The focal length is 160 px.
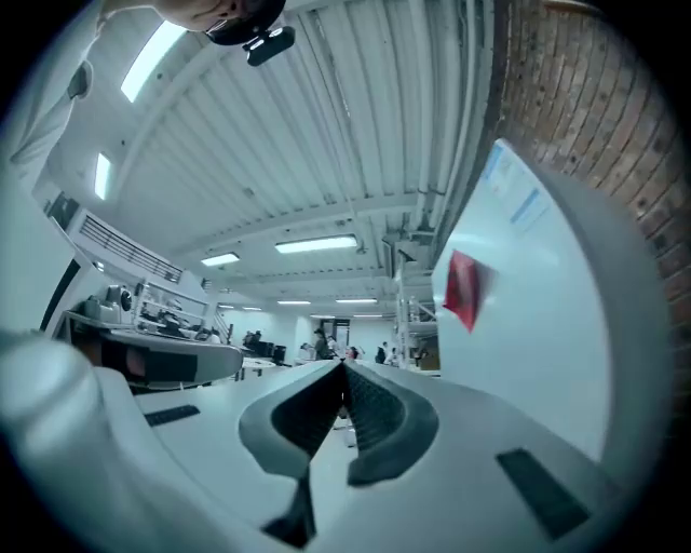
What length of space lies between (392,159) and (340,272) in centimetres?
261.8

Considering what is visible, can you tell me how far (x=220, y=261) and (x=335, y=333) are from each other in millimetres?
3975

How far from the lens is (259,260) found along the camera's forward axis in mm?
3432

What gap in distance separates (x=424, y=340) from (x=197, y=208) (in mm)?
3932

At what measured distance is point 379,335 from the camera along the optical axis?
201.34 inches

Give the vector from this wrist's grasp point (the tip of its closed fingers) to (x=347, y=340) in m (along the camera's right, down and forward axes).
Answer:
(0.119, 1.955, 5.095)

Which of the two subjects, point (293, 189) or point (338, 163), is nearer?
point (338, 163)

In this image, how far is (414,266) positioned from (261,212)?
2.117 meters

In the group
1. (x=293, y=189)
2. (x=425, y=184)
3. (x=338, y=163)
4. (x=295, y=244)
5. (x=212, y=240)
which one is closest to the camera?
(x=425, y=184)

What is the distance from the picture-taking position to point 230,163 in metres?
1.348

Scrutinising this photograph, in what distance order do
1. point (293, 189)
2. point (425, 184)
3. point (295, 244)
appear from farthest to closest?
point (295, 244) → point (293, 189) → point (425, 184)

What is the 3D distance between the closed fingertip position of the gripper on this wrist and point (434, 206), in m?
1.656

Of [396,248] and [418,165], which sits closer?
[418,165]

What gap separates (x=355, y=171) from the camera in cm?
150.4

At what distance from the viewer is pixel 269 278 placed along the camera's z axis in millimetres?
4158

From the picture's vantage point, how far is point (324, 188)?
1.737 metres

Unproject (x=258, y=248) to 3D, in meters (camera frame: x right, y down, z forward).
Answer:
(-1.659, -0.600, 2.965)

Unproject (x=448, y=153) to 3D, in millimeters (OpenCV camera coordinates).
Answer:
(721, -866, 850)

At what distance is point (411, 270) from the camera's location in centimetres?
170.5

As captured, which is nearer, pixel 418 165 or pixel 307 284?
pixel 418 165

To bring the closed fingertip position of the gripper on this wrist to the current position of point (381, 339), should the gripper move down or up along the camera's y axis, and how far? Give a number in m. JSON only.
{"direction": "down", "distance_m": 1.888}

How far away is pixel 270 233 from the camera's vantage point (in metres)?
2.529

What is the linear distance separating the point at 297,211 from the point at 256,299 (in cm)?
403.4

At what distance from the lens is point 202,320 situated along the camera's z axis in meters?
3.715

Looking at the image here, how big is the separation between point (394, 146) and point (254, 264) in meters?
3.576

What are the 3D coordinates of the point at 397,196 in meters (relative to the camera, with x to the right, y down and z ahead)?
(0.620, -0.959, 1.710)

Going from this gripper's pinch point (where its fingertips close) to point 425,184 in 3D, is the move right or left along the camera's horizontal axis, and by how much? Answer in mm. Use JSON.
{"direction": "right", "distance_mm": 668}
